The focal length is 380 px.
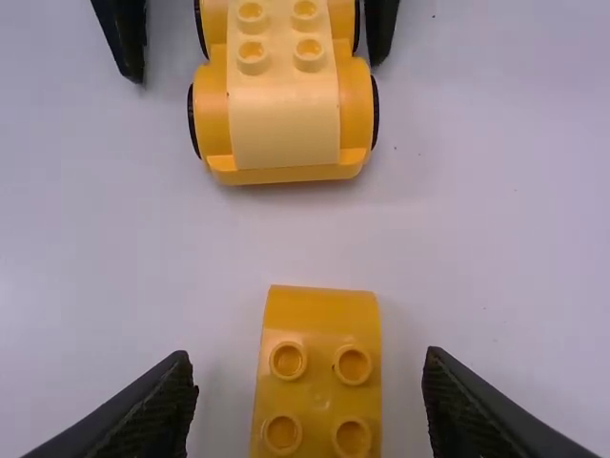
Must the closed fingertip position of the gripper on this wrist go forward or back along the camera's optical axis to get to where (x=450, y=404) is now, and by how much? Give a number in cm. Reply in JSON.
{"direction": "back", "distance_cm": 1.8}

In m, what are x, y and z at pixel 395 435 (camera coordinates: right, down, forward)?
(0.026, 0.059, 0.109)

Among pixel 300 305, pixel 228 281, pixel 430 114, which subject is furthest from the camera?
pixel 430 114

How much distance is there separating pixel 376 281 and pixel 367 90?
6.1 cm

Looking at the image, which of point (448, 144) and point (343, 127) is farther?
point (448, 144)

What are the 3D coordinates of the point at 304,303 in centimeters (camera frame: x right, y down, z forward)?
(0.0, 1.9, 10.3)

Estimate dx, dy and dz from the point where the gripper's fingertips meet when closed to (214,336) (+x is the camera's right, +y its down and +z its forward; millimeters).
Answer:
(-30, -2, 24)

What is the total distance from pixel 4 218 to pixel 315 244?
112mm

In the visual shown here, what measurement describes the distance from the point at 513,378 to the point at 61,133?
0.185 meters

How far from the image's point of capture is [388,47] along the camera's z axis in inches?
5.73

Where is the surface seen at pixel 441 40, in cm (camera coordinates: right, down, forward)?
(6.1, -8.6, 16.6)

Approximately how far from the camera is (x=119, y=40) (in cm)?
13.4

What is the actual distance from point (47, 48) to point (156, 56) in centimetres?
4.9

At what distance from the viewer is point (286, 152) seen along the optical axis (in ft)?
0.374

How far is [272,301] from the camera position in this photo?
4.07 inches

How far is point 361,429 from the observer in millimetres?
89

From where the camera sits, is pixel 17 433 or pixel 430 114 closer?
pixel 17 433

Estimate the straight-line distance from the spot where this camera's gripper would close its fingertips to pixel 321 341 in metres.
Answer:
0.008

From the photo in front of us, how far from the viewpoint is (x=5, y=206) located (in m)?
0.135

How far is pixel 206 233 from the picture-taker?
5.18 inches

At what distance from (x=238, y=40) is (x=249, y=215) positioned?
0.184 feet

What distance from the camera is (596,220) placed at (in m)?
0.134

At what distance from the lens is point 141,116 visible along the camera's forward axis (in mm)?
150

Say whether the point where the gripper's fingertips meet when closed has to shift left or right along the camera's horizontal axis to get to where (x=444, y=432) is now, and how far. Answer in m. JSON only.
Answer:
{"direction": "right", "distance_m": 0.030}

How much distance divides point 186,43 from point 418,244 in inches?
5.20

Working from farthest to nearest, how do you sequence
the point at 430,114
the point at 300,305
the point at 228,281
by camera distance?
the point at 430,114 > the point at 228,281 > the point at 300,305
